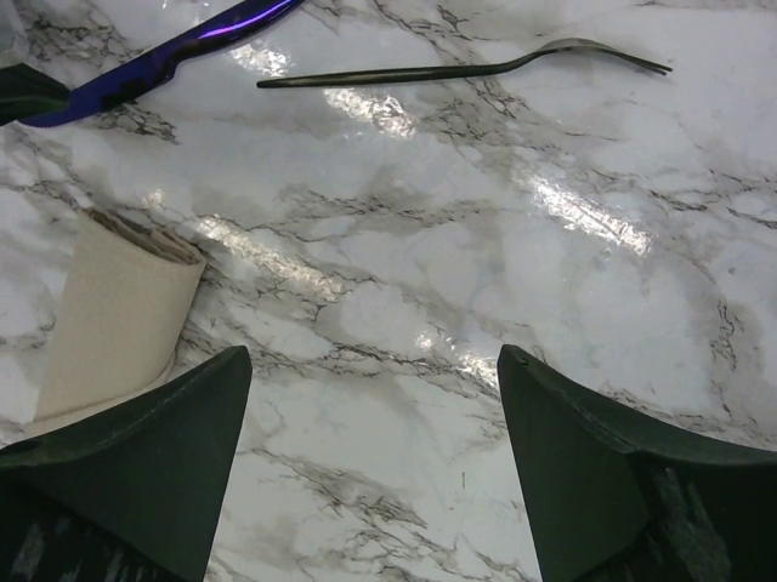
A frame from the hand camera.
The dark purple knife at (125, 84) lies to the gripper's left.
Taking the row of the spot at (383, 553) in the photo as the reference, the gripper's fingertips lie above it.
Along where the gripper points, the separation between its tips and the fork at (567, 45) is 17.1 cm.
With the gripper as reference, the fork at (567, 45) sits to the right.
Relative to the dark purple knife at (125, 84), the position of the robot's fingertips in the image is lower.
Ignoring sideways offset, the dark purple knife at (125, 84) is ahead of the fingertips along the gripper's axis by 21.0 cm.
